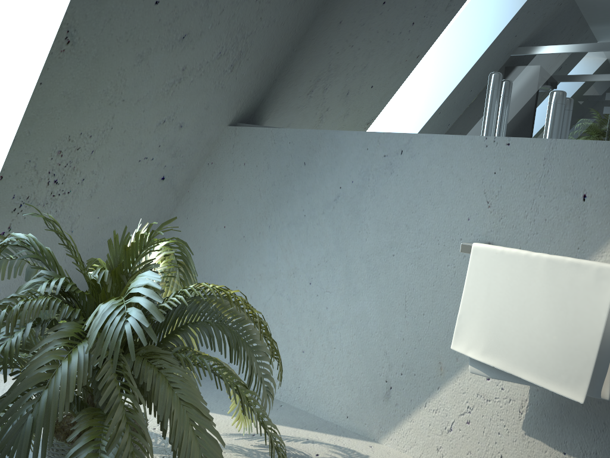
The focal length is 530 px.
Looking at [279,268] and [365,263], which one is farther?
[279,268]

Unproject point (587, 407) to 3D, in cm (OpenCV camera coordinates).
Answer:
(89, 56, 167)

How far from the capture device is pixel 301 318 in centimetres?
233

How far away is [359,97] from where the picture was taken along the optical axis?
226 cm

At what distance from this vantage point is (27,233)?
228 centimetres

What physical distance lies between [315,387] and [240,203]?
0.91 meters

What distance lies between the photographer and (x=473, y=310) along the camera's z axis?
167cm

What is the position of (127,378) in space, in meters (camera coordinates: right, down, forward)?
(-0.40, 0.34, 1.19)

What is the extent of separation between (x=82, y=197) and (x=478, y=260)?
5.51ft

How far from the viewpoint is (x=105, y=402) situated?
1.29m

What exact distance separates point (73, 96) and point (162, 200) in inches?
33.0

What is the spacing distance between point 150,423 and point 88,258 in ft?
3.19

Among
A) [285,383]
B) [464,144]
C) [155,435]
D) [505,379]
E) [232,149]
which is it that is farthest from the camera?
[232,149]

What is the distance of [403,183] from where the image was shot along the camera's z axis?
6.63 feet

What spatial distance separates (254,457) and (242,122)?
1528mm

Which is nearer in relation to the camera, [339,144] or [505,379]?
[505,379]

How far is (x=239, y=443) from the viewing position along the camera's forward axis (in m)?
2.00

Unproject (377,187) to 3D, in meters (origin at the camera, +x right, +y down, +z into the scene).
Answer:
(0.29, -0.16, 2.09)

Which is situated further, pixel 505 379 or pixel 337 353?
pixel 337 353

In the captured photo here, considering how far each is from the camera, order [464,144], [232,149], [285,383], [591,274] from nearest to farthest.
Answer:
[591,274] < [464,144] < [285,383] < [232,149]

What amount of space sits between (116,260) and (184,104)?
3.60 feet

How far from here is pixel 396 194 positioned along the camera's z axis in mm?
2039

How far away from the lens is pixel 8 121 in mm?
1919
